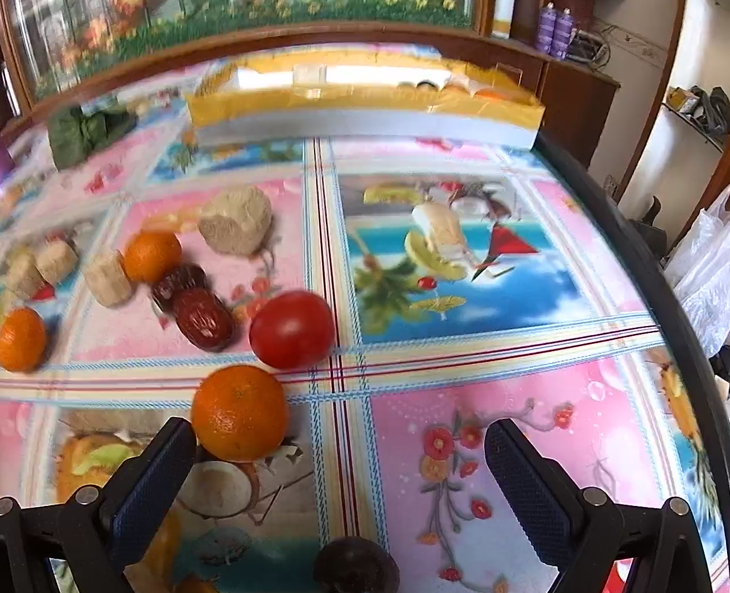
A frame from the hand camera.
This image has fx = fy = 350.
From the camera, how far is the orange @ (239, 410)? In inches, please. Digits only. 3.9
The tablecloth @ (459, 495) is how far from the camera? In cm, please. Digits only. 10.4
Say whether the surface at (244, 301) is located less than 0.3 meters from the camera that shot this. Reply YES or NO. YES
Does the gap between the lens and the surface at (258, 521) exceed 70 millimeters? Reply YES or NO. YES
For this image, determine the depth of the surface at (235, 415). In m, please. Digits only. 0.097
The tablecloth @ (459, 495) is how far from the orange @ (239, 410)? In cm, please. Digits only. 8.0
